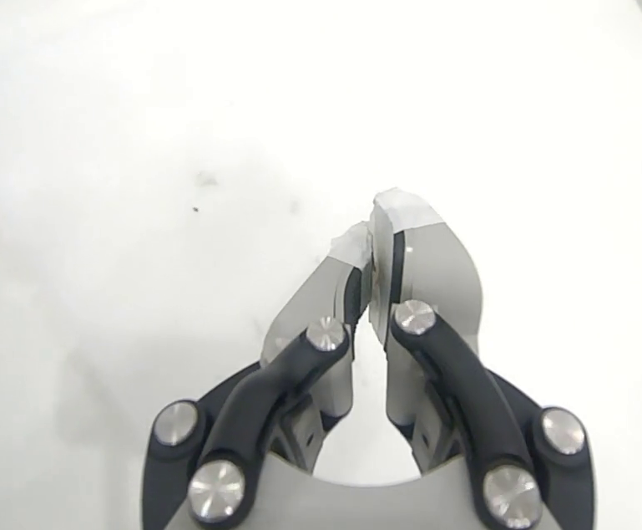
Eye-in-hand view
point (391, 40) vs point (212, 110) depth delta: 0.035 meters.
distance camera to point (569, 124): 0.252 meters.
point (119, 344)-point (360, 59) closer to camera: Point (119, 344).
point (569, 124) to point (119, 344) straight line: 0.293 meters.
